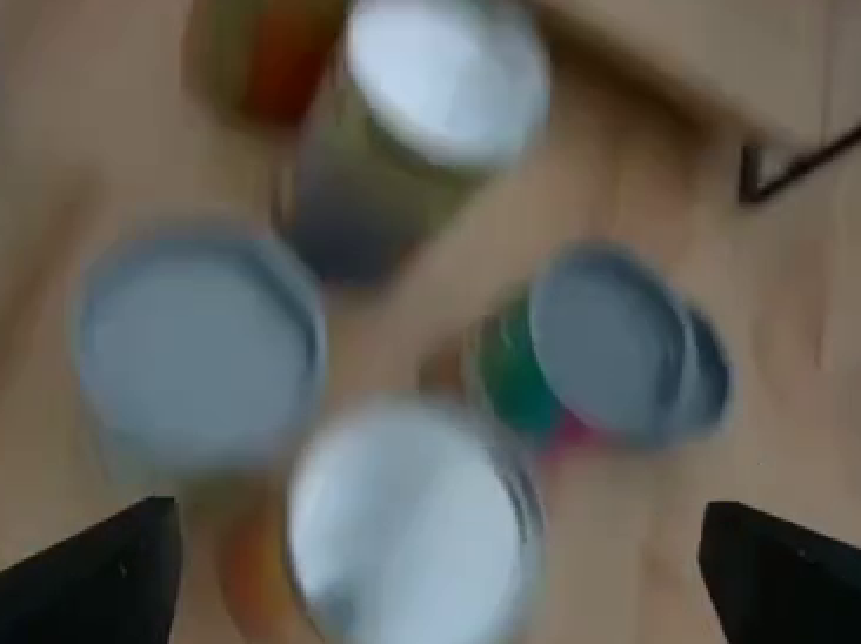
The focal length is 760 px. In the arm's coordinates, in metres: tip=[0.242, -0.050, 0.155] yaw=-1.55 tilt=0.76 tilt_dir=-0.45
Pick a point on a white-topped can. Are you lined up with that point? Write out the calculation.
White-topped can: pixel (431, 109)
Going straight down, the gripper lands at: (312, 580)
Gap right in the picture ≈ 0.031 m
Gap up in the picture ≈ 0.133 m
Picture right, in the arm's axes = (cos(yaw), sin(yaw)) = (cos(-1.55), sin(-1.55)) = (0.021, -1.000)
Picture up, in the arm's axes = (-sin(yaw), cos(yaw)) = (1.000, 0.021)
Move = gap right · picture right + gap up · picture up = 0.031 · (0.021, -1.000) + 0.133 · (1.000, 0.021) = (0.134, -0.028) m
Goal = tip + move = (0.242, -0.050) + (0.134, -0.028) = (0.376, -0.078) m
Length of the move = √(0.134² + (-0.028)²) = 0.137 m
Lined up (within 0.02 m)? 0.137 ≥ 0.02, so no
